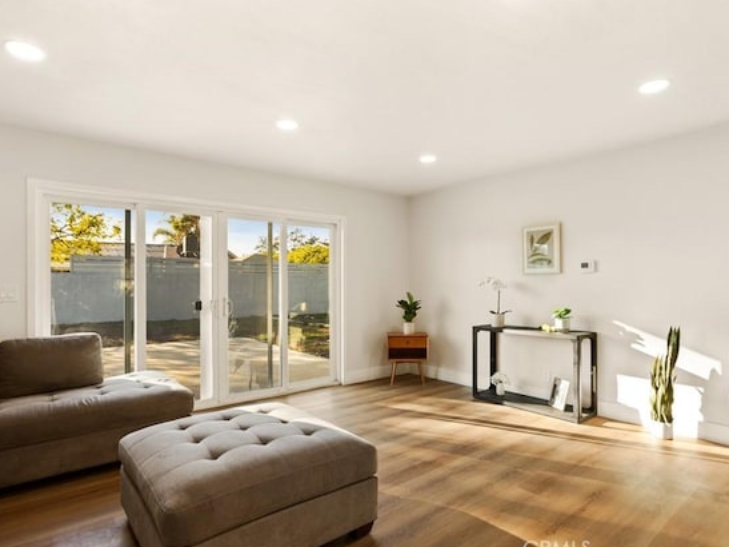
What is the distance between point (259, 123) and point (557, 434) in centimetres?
332

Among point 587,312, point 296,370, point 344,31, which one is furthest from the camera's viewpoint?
point 296,370

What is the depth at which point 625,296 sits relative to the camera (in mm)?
3695

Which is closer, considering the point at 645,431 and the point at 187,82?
the point at 187,82

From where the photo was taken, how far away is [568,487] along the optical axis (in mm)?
2477

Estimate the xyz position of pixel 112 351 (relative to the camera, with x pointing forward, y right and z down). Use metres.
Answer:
(3.58, -2.17, 0.67)

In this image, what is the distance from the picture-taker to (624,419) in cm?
367

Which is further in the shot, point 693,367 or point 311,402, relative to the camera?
point 311,402

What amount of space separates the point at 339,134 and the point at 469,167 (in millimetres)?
1643

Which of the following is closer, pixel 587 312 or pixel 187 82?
pixel 187 82

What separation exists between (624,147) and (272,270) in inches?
138

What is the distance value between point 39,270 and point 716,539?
4487 millimetres

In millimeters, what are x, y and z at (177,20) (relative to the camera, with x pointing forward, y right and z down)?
(1890, -842, -1137)

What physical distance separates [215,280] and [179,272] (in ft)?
1.09

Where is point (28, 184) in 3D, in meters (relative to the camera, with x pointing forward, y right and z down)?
(3.13, -2.53, -0.67)

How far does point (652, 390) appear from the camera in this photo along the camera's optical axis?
11.1 feet

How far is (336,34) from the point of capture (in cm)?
200

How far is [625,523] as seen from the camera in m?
2.11

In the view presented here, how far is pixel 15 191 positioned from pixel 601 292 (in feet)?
16.0

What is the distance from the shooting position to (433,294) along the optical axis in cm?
538

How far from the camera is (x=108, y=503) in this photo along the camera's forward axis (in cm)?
228

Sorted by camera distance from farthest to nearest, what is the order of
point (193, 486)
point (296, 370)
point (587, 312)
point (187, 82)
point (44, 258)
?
point (296, 370) → point (587, 312) → point (44, 258) → point (187, 82) → point (193, 486)

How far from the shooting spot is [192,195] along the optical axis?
393 centimetres
